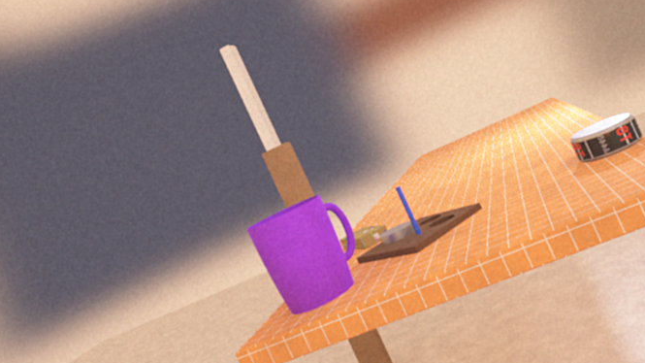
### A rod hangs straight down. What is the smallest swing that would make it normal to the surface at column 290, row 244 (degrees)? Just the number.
88

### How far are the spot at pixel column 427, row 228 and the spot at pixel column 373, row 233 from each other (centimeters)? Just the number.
13.9

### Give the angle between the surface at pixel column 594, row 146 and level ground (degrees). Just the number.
90

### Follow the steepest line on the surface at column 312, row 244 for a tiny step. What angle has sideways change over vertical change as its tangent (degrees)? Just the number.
2

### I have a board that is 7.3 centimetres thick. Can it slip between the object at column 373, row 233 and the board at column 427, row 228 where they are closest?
No

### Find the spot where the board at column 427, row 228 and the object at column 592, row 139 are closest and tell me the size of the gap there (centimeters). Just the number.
14.2

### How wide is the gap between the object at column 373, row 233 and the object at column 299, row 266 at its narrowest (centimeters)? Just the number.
13.3

